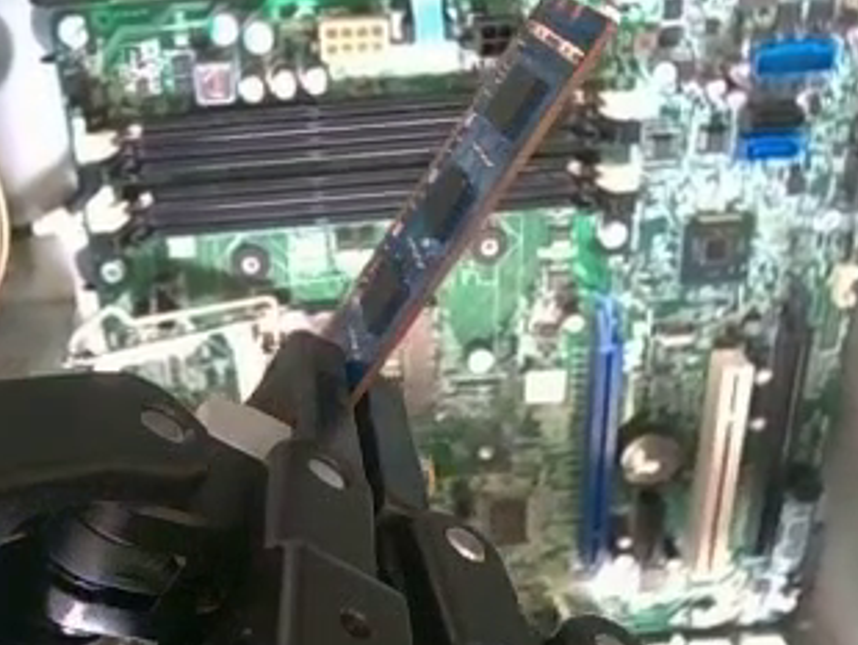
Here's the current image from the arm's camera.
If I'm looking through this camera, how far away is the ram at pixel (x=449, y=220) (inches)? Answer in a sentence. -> The ram at pixel (x=449, y=220) sits 5.8 in from the camera.
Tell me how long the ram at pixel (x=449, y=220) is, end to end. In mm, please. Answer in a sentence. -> From one end to the other, the ram at pixel (x=449, y=220) is roughly 56 mm.
